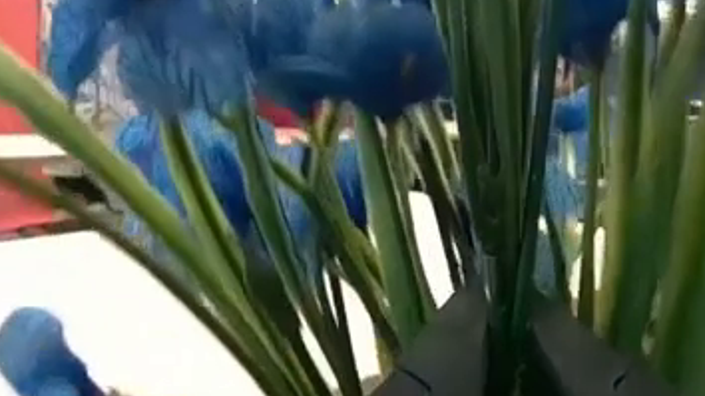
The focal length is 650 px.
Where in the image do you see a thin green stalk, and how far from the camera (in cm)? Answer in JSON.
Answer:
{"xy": [498, 144], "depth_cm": 9.5}

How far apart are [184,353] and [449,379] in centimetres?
58.8

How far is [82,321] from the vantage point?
0.709 metres

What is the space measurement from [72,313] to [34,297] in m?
0.078

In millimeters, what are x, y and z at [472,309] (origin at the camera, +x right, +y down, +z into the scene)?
(18, 16, 92)

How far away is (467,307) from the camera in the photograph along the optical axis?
0.304 ft

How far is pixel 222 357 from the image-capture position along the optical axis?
0.615 meters

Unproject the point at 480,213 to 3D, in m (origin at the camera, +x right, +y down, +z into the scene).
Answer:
(0.020, 0.002, 0.098)

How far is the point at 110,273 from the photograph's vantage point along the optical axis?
88.2 cm

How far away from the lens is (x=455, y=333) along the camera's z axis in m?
0.083

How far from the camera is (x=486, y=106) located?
95 millimetres

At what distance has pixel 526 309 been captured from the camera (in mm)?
90

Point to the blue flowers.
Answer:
(319, 34)

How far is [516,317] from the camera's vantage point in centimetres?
8.8
